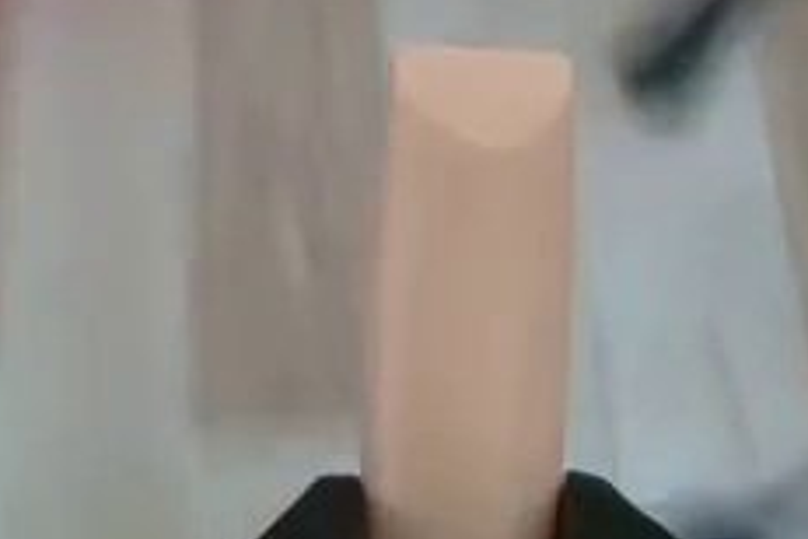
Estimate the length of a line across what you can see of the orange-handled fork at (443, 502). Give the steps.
Physical span ≈ 1.7 cm
Opposite edges: (366, 500), (555, 506)
Span in pixels = √((555 − 366)² + (506 − 500)²) = 189 px
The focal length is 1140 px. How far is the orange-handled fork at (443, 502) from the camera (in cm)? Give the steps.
Depth = focal length × physical span / span in pixels = 1140 × 1.7 / 189 = 10.3 cm
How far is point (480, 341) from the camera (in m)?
0.099
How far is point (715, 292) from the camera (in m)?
0.251
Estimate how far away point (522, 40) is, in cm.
27.3
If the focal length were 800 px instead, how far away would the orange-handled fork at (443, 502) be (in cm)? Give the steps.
Depth = focal length × physical span / span in pixels = 800 × 1.7 / 189 = 7.2 cm
